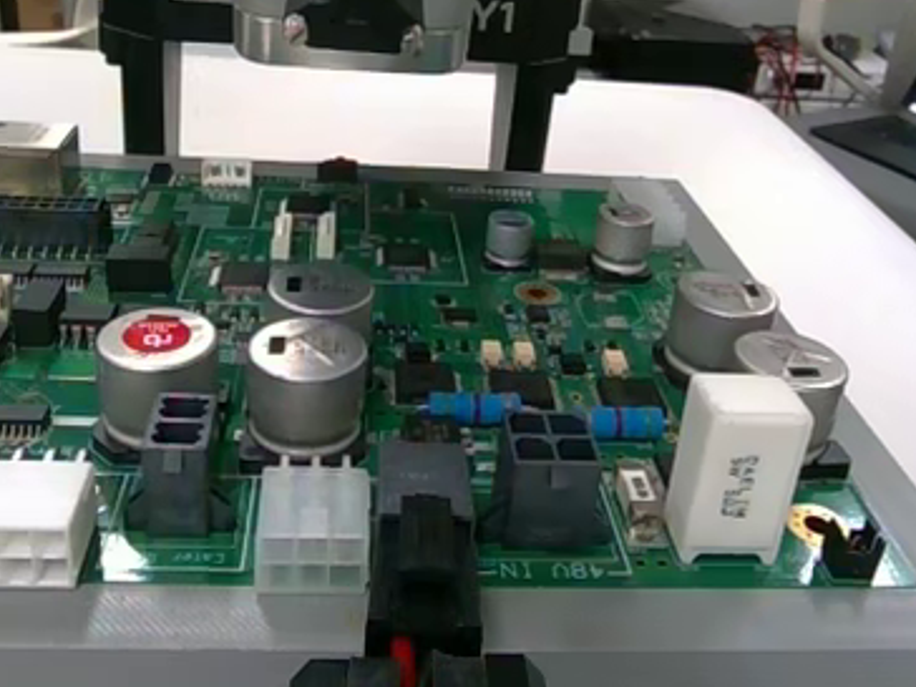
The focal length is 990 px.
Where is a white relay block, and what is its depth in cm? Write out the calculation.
Position in the image: (738, 464)
Edge pixels: (721, 556), (756, 378)
Apparent size = √((756 − 721)² + (556 − 378)²) = 181 px
Real size ≈ 2.5 cm
Depth = focal length × real size / apparent size = 990 × 2.5 / 181 = 13.7 cm
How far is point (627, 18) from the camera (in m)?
2.70
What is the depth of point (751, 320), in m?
0.17
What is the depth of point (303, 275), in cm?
17.4
